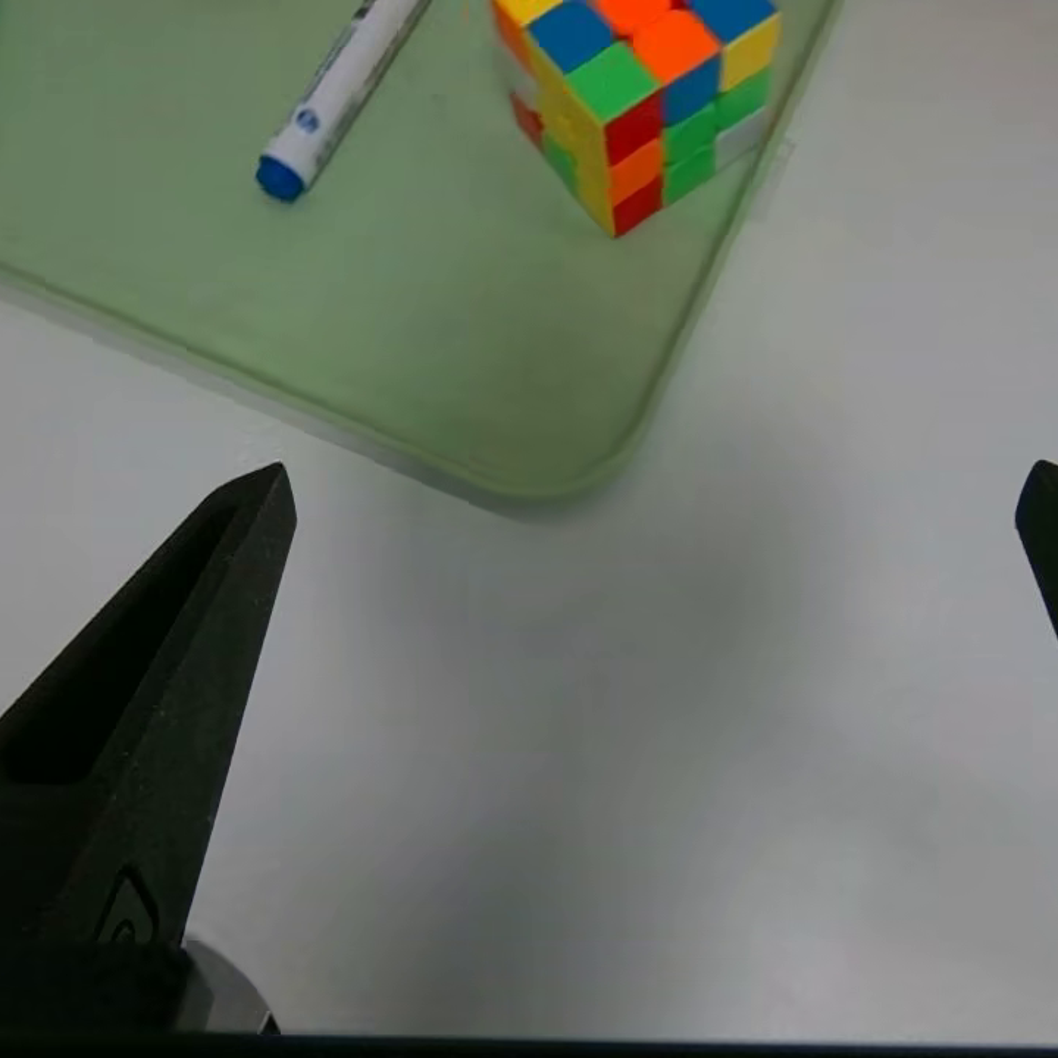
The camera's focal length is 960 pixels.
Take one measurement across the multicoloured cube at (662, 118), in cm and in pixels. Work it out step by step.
True size ≈ 7.5 cm
Opposite edges: (515, 118), (769, 118)
Size in pixels = 769 − 515 = 254 px
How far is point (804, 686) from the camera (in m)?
0.258
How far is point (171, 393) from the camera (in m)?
0.292
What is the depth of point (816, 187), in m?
0.289
